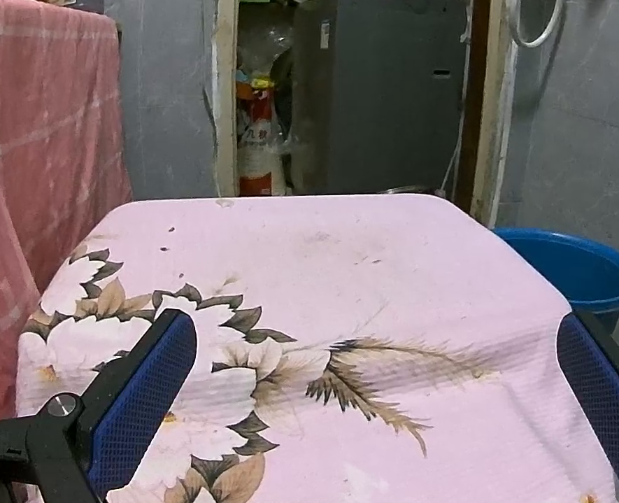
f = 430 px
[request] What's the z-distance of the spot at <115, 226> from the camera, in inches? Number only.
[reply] 18.0
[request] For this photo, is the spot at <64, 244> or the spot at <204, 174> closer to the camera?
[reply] spot at <64, 244>
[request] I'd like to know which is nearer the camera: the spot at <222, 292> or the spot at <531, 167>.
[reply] spot at <222, 292>
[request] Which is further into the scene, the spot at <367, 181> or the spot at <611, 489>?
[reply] spot at <367, 181>
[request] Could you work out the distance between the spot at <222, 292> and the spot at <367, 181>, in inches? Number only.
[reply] 45.9
